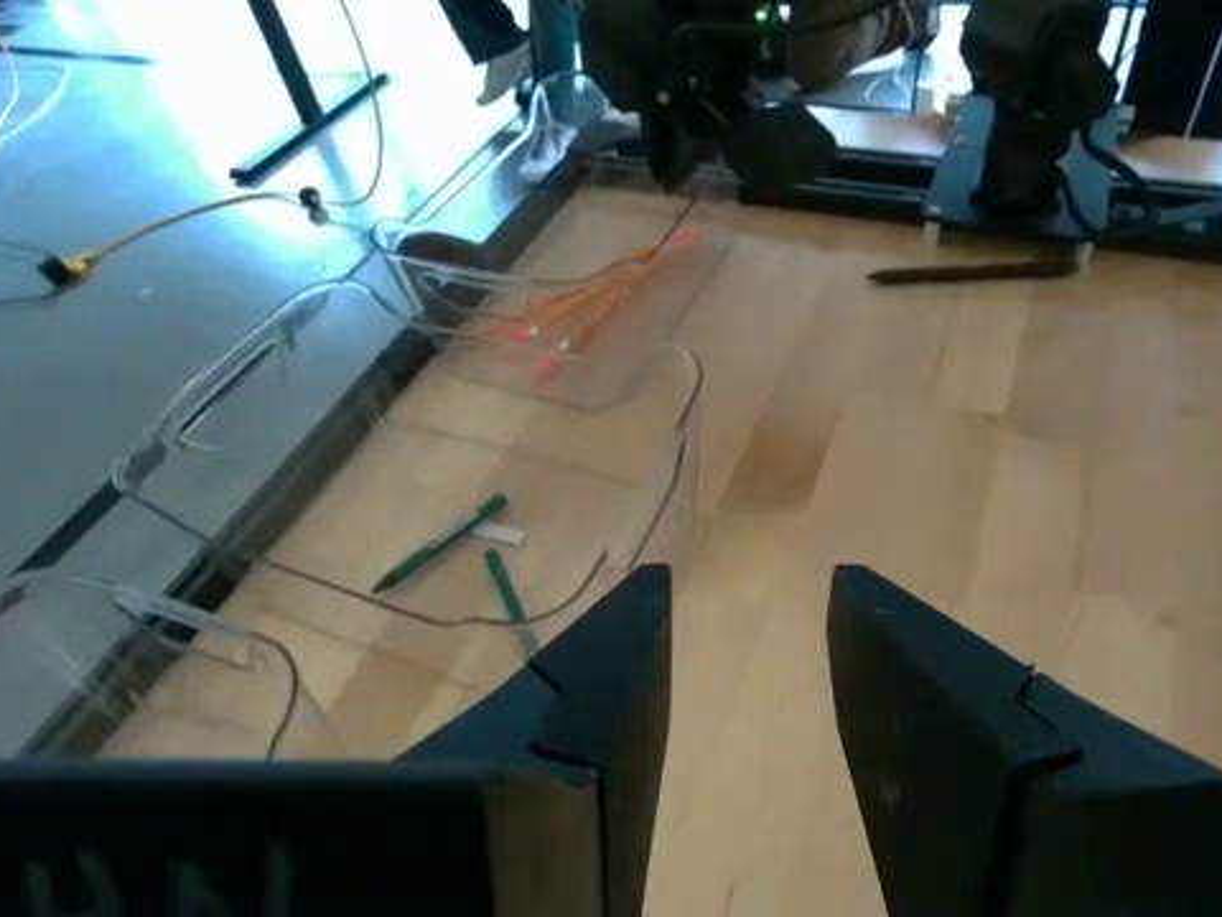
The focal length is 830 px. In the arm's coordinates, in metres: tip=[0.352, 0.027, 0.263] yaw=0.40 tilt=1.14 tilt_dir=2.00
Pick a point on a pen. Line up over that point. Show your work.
Pen: at (421, 559)
Going straight down, the gripper lands: below the picture
Offset right in the picture ≈ -0.174 m
Offset up in the picture ≈ 0.228 m
Picture right, in the arm's axes = (cos(yaw), sin(yaw)) = (cos(0.40), sin(0.40)) = (0.921, 0.389)
Picture up, in the arm's axes = (-sin(yaw), cos(yaw)) = (-0.389, 0.921)
Move = offset right × picture right + offset up × picture up = -0.174 × (0.921, 0.389) + 0.228 × (-0.389, 0.921) = (-0.249, 0.142) m
Goal = tip + move = (0.352, 0.027) + (-0.249, 0.142) = (0.103, 0.169) m
Length of the move = √((-0.249)² + 0.142²) = 0.287 m
Lined up already (within 0.02 m)? 0.287 ≥ 0.02, so no
